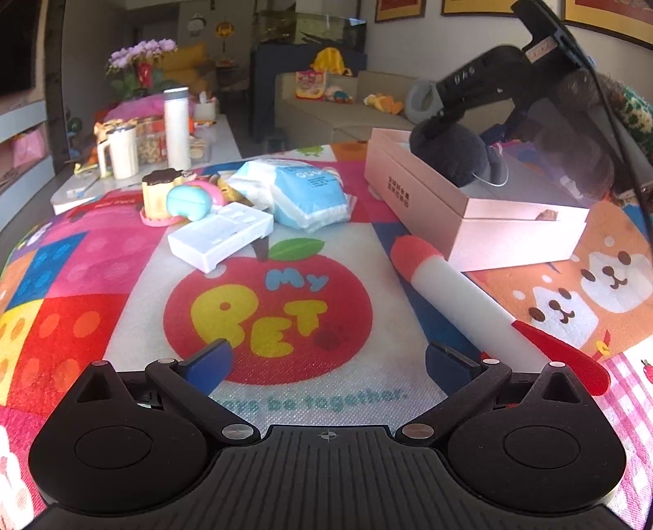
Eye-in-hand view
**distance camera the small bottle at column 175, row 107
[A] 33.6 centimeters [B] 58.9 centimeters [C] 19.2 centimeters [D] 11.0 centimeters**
B

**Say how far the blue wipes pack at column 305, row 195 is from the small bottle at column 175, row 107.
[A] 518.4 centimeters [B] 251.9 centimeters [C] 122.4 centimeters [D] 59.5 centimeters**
D

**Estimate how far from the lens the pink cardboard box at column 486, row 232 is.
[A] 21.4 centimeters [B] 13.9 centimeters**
A

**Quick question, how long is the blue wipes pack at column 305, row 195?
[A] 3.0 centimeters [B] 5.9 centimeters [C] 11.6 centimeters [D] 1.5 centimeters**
C

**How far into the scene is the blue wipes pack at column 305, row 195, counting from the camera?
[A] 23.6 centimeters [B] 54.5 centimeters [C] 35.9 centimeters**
A

